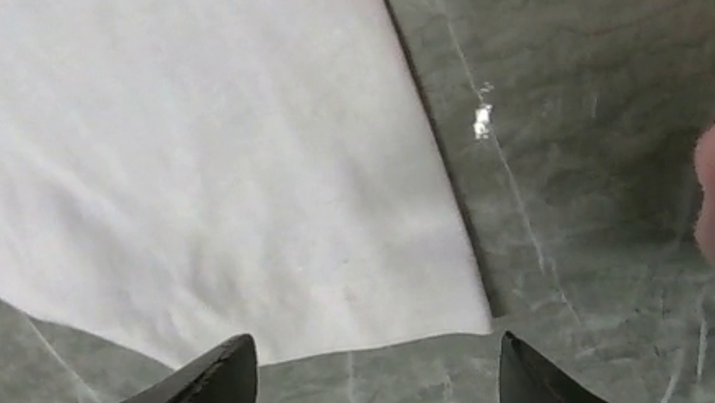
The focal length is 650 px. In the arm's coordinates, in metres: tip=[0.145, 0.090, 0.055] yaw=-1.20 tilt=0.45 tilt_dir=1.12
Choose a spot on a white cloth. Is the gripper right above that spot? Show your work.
White cloth: at (142, 111)
Where the gripper would land: (433, 254)
Offset right in the image ≈ -0.091 m
Offset up in the image ≈ 0.034 m
Image right, in the arm's axes = (cos(yaw), sin(yaw)) = (cos(-1.20), sin(-1.20)) = (0.362, -0.932)
Image up, in the arm's axes = (-sin(yaw), cos(yaw)) = (0.932, 0.362)
Move = offset right · image right + offset up · image up = -0.091 · (0.362, -0.932) + 0.034 · (0.932, 0.362) = (-0.001, 0.097) m
Target = tip + move = (0.145, 0.090) + (-0.001, 0.097) = (0.144, 0.187) m
Length of the move = √((-0.001)² + 0.097²) = 0.097 m
Lined up (within 0.02 m)? 0.097 ≥ 0.02, so no
